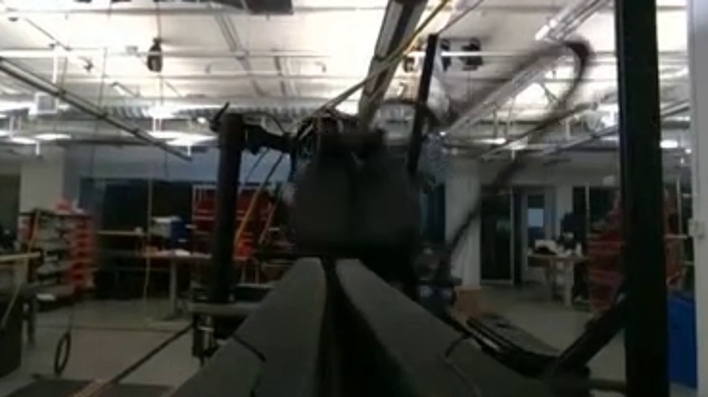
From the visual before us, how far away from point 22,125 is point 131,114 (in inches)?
40.46

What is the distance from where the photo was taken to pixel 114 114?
565.0 cm

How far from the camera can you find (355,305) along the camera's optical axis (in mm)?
88

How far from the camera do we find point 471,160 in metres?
5.514

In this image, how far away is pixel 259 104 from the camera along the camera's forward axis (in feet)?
19.785

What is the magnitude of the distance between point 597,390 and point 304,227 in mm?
1060

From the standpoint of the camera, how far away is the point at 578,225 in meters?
5.503

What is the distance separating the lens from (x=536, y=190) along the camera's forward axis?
18.215ft

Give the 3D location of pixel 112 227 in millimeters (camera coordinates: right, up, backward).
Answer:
(-2321, -279, -5728)

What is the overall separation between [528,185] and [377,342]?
5676 mm

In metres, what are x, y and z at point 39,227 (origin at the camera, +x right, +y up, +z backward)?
(-2.930, -0.273, -5.465)

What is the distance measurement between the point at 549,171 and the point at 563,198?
0.252 m

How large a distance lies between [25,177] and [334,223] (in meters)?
6.102

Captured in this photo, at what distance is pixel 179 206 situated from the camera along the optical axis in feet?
19.340

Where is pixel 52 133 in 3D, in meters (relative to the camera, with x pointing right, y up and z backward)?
(-2.862, 0.618, -5.567)

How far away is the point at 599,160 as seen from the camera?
5.561m

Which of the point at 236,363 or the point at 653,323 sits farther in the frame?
the point at 653,323

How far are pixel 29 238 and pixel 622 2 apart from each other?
18.829 feet

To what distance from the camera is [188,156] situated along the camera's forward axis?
5.887 metres
